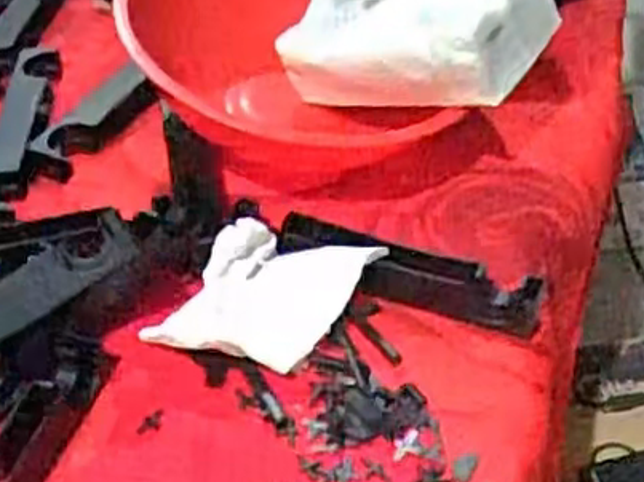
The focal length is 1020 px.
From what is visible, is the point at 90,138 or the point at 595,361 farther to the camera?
the point at 595,361

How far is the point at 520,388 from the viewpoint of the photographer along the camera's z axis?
1.872ft

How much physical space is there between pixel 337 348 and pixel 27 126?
34.4cm

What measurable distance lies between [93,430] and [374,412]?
15.8 cm

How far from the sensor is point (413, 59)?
653 mm

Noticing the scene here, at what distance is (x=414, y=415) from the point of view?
21.78 inches

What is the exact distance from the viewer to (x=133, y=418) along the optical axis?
56.6 cm

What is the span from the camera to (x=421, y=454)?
1.758ft

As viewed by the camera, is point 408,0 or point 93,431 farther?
point 408,0

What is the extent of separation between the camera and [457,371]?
1.898ft

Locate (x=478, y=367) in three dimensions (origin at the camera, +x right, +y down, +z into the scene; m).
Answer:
(0.089, 0.073, 0.582)

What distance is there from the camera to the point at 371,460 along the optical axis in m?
0.535

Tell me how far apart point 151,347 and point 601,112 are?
39.8 centimetres

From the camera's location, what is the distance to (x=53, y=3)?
35.40 inches

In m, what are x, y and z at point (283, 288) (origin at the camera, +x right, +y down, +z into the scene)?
(-0.023, 0.028, 0.591)

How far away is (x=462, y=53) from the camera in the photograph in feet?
2.043

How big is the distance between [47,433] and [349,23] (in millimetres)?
338

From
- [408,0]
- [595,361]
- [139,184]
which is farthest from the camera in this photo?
[595,361]

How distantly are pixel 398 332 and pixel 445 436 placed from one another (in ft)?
0.240

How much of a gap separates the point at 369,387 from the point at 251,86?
297 millimetres

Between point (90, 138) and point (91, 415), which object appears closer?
point (91, 415)

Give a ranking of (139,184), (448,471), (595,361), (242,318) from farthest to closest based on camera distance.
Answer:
(595,361) > (139,184) > (242,318) > (448,471)

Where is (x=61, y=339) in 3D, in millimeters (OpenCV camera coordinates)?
(-147, 55, 564)
